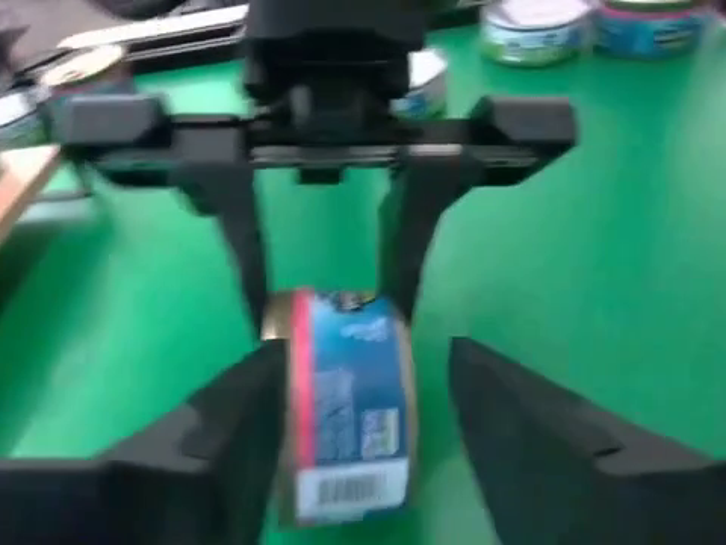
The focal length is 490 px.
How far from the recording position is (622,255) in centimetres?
26.5

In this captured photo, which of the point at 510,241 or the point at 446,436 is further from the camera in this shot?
the point at 510,241

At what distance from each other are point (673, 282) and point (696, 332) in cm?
3.0

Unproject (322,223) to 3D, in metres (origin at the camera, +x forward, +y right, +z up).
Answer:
(0.318, -0.027, 0.032)

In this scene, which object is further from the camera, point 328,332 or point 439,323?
point 439,323

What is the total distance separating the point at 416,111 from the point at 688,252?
19.8cm

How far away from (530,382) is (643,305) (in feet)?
0.629

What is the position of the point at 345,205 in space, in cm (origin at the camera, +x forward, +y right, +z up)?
(32.8, -1.2, 4.5)

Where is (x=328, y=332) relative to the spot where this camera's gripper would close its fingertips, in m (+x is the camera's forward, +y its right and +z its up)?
(0.040, -0.013, 0.002)

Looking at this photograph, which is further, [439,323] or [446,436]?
[439,323]

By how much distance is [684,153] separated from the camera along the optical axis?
1.029 ft

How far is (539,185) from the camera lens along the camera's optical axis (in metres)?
0.312

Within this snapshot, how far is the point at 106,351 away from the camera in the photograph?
0.267m

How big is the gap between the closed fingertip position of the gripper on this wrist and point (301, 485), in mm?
52

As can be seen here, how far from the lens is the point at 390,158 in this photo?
18.8cm

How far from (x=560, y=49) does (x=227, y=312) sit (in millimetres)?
336

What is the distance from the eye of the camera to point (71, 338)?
0.912ft

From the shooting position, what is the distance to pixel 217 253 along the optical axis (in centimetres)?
31.2

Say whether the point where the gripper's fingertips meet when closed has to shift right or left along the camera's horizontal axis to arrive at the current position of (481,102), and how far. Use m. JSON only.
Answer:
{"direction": "right", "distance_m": 0.040}

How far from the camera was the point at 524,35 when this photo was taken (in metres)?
0.399

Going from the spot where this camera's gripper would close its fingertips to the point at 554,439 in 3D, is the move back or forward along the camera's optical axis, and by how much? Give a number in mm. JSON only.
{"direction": "back", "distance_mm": 43}

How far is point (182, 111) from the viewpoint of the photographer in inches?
18.25

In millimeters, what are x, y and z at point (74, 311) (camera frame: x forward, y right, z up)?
(294, -181, -24)

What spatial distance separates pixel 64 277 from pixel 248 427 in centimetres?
31.1

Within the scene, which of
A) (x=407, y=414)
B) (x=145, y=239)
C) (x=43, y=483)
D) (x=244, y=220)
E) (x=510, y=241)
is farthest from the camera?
(x=145, y=239)

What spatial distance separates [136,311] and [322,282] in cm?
11.5

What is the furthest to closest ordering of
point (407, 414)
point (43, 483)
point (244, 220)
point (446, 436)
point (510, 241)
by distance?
1. point (510, 241)
2. point (446, 436)
3. point (244, 220)
4. point (407, 414)
5. point (43, 483)
